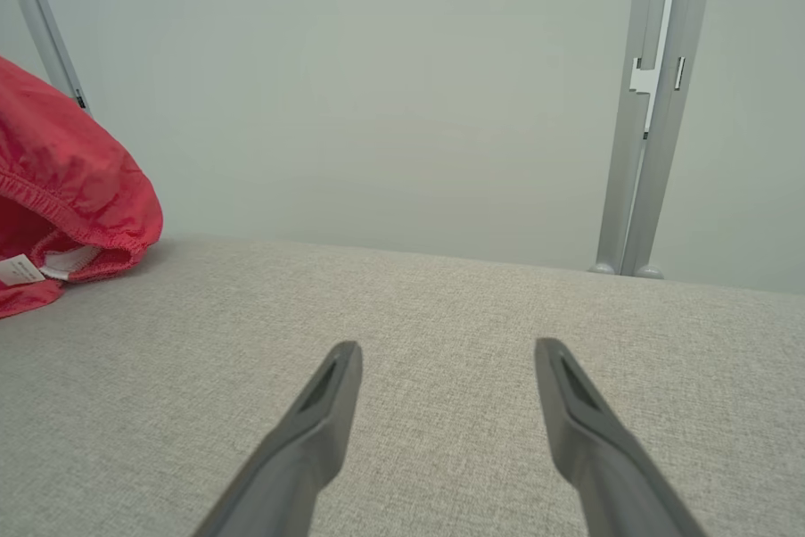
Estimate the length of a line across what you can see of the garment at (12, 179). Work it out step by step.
Actual span ≈ 18.9 cm
Endpoints: (12, 63), (12, 314)
Span in the image = 314 − 63 = 251 px
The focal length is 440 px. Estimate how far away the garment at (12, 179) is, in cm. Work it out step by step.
Depth = focal length × actual span ÷ span in the image = 440 × 18.9 ÷ 251 = 33.1 cm
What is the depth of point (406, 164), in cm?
65.3
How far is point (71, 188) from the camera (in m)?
0.34
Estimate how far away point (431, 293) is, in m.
0.32
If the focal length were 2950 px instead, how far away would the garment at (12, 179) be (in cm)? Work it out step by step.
Depth = focal length × actual span ÷ span in the image = 2950 × 18.9 ÷ 251 = 222.1 cm
